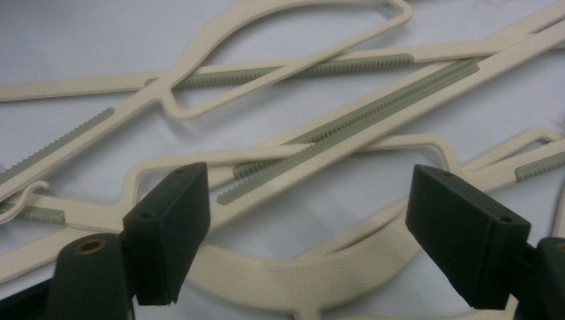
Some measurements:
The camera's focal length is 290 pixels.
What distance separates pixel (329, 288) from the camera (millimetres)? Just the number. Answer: 117
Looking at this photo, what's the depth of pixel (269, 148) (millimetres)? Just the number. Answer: 146
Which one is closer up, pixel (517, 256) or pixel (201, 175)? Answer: pixel (517, 256)
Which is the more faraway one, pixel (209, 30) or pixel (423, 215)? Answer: pixel (209, 30)
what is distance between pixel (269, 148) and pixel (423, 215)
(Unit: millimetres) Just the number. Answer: 79
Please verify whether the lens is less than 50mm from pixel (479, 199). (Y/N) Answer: N
